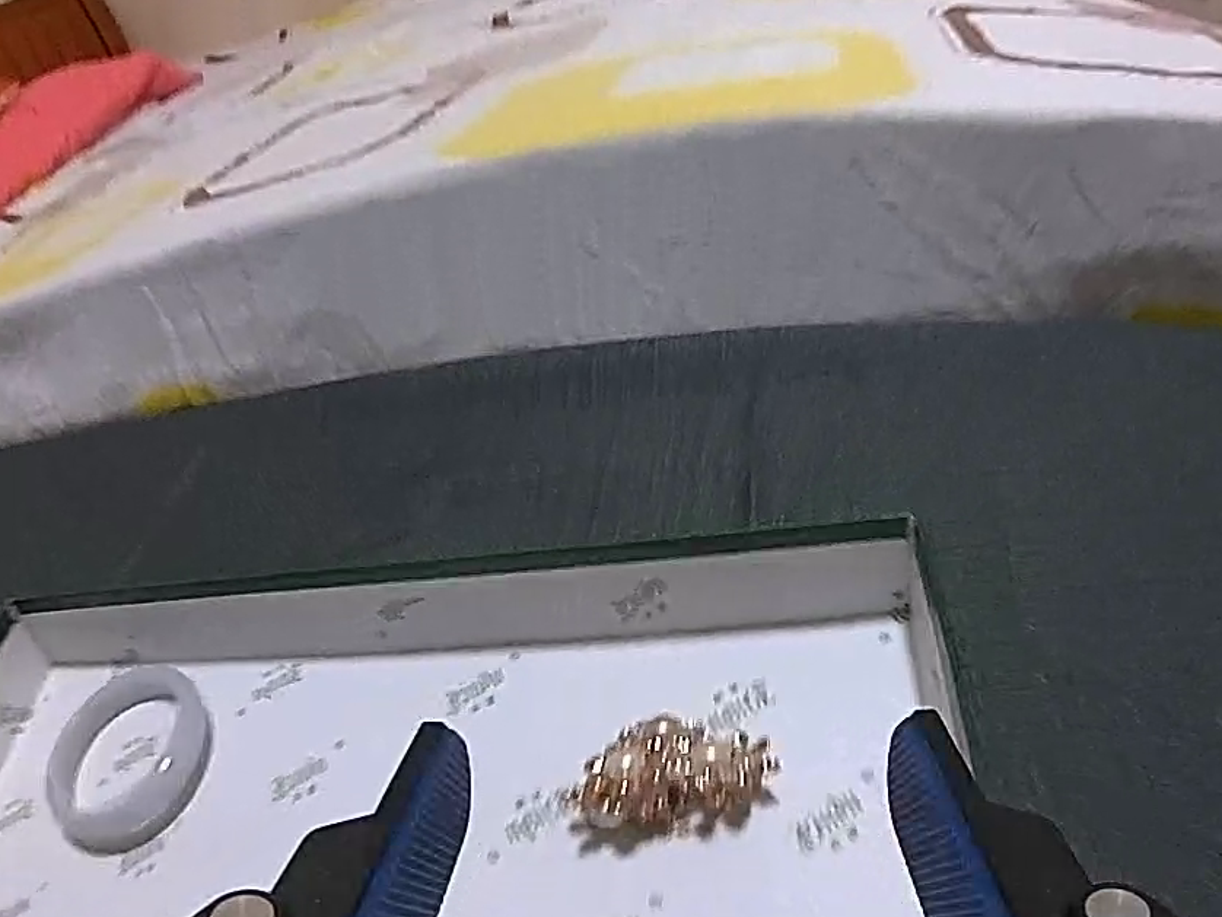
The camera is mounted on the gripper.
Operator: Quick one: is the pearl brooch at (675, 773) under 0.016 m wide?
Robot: no
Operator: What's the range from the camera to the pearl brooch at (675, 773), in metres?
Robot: It's about 0.210 m away.
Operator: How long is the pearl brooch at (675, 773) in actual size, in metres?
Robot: 0.052 m end to end.
